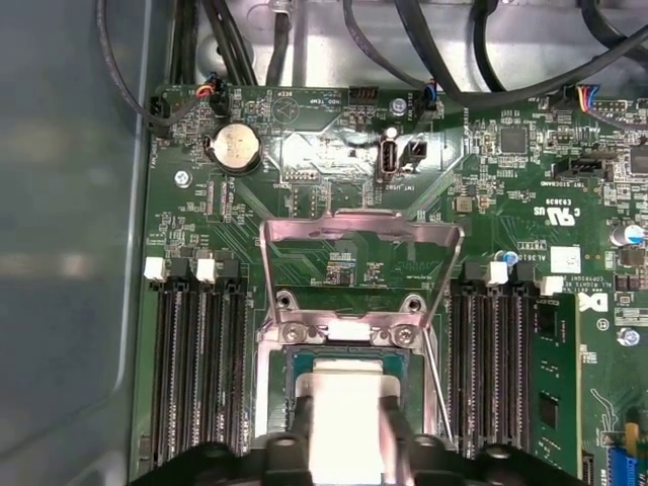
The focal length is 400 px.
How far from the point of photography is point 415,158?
172 mm

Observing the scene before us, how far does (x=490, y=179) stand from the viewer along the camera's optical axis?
0.18m

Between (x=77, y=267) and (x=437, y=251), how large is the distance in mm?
139

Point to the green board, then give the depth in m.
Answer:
(334, 152), 0.178 m

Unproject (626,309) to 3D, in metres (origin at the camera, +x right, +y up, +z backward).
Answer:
(0.132, -0.026, -0.173)

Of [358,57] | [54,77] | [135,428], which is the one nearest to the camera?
[54,77]

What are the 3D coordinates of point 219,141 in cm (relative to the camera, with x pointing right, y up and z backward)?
(-4.5, 4.7, -17.4)

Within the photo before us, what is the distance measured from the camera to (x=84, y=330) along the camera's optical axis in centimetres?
13.8

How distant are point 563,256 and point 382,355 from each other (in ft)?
0.30

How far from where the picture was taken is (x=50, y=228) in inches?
4.68

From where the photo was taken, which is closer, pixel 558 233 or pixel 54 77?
pixel 54 77

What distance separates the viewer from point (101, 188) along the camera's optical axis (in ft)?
0.48

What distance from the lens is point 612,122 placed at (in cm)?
16.6

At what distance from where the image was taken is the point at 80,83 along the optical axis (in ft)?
0.43

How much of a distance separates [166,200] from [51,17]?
3.03 inches

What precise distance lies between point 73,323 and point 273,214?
8.6 cm

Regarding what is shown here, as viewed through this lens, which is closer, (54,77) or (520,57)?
(54,77)

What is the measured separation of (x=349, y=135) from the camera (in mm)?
179
